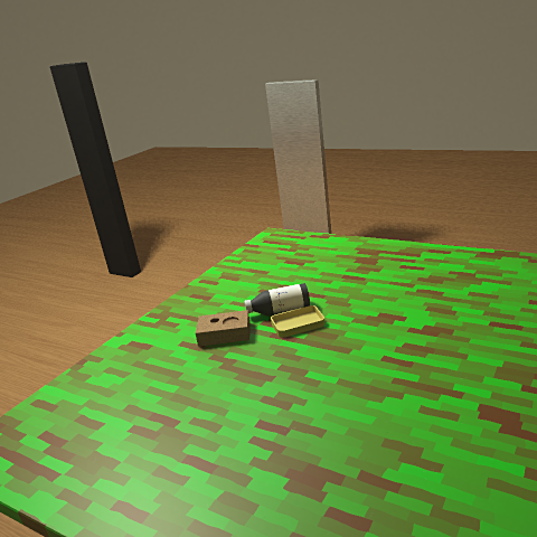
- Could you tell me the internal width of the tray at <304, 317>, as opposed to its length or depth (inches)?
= 2.7
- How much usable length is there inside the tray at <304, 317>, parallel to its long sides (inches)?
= 4.0
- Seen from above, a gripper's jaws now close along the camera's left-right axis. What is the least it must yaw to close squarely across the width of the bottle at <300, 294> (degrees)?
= 84
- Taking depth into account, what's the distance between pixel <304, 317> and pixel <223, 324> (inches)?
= 7.3
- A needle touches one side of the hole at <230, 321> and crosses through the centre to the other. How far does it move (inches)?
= 1.4
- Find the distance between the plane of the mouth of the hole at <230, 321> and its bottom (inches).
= 0.2
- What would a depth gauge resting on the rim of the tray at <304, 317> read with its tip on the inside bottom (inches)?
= 0.6
